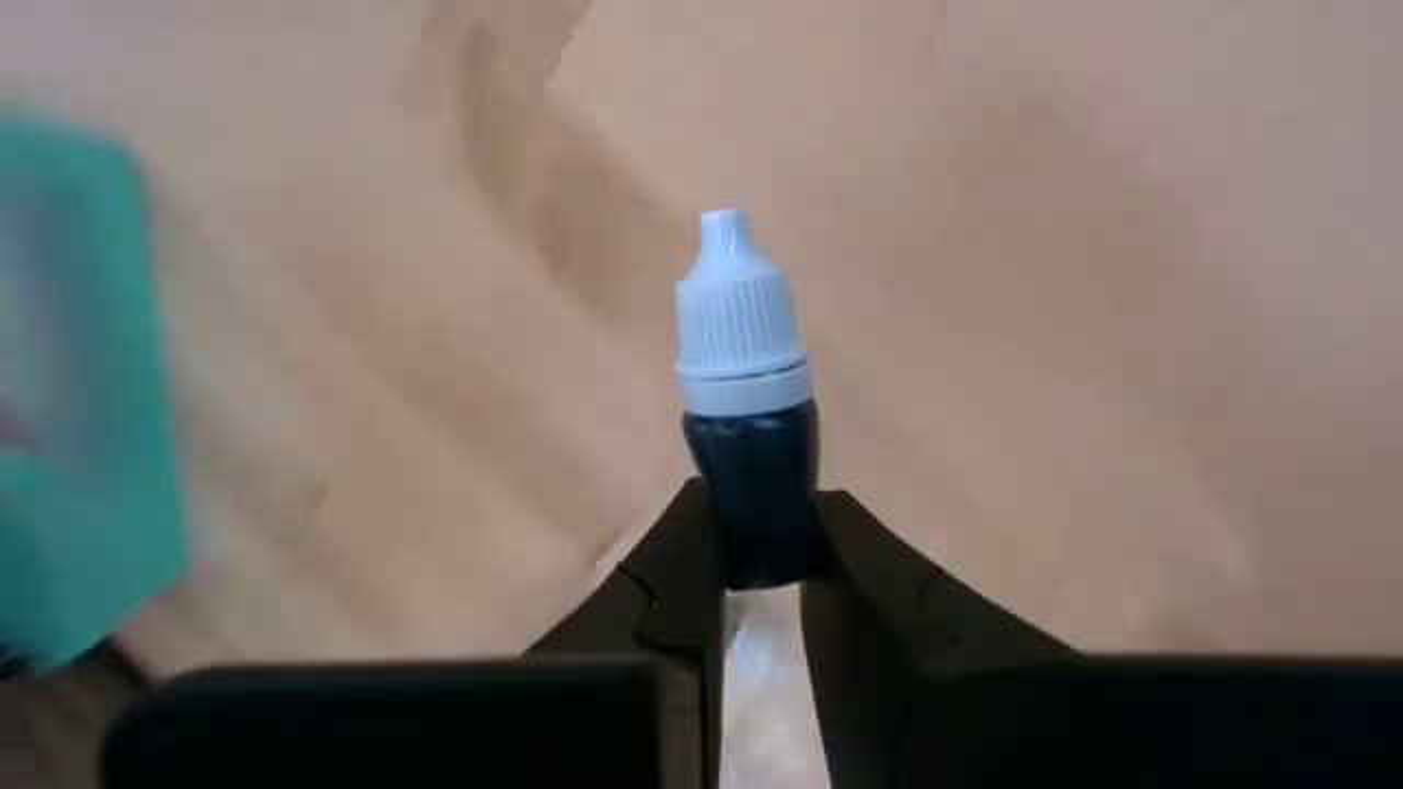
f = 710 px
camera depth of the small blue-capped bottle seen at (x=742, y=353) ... 9 cm
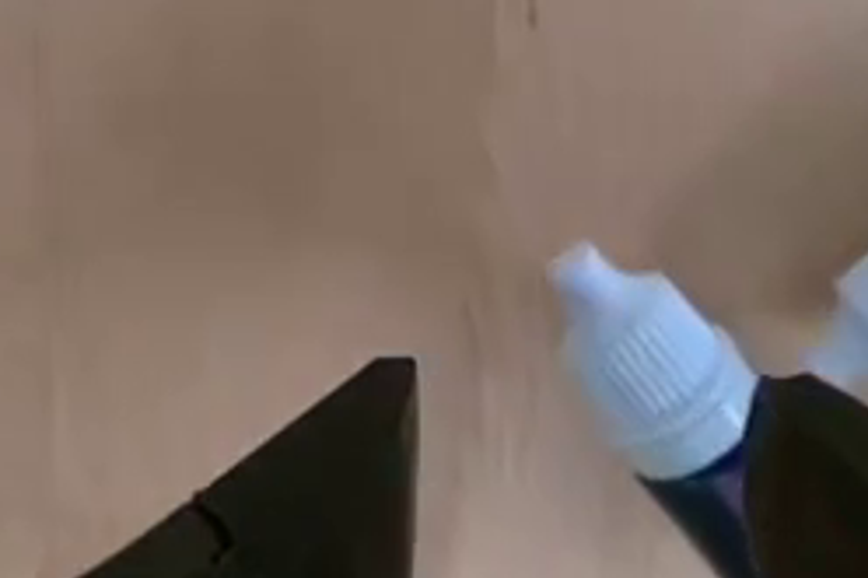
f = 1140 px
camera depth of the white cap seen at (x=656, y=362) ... 12 cm
